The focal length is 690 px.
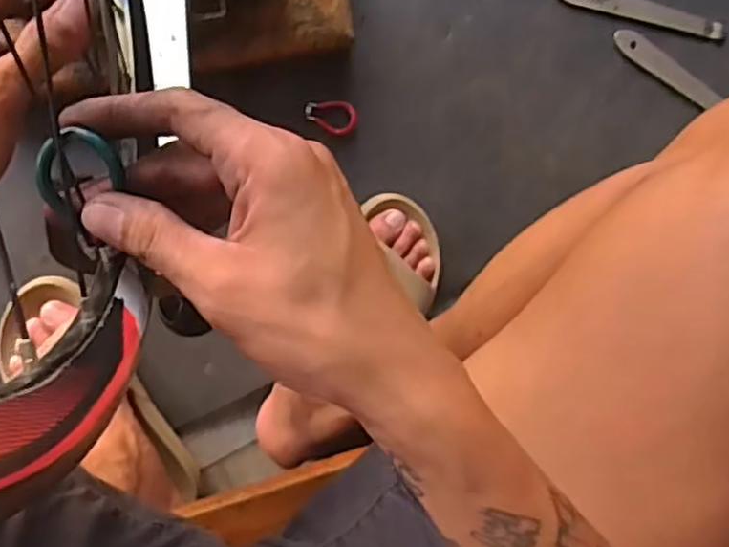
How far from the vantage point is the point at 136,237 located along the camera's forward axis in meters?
0.251

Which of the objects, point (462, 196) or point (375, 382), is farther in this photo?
point (462, 196)

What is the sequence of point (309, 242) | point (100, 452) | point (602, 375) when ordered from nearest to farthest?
point (309, 242)
point (602, 375)
point (100, 452)

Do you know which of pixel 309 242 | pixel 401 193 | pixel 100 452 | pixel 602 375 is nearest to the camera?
pixel 309 242

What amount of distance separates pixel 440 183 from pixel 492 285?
291 millimetres

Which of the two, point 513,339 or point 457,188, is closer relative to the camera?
point 513,339

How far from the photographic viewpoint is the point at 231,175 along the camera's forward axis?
0.792 feet

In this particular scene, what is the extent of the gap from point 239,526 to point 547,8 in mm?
591

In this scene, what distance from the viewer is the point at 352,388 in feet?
0.800

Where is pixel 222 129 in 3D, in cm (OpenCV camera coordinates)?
(-5.2, -5.3, 24.0)

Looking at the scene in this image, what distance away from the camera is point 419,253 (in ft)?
2.365

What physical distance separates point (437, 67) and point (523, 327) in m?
0.402

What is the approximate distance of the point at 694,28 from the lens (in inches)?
29.69

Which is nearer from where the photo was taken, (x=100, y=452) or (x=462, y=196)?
(x=100, y=452)

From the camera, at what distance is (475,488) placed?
0.256 meters

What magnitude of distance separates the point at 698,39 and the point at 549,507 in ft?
2.209

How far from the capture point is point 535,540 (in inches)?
10.41

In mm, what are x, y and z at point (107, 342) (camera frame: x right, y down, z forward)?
(-82, 21, 219)

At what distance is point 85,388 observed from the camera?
0.603 feet

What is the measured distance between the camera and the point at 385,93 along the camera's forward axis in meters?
0.719

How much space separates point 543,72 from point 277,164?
1.942ft

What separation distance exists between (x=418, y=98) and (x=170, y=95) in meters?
0.517

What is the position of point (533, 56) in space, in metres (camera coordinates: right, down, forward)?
(0.183, -0.240, 0.742)
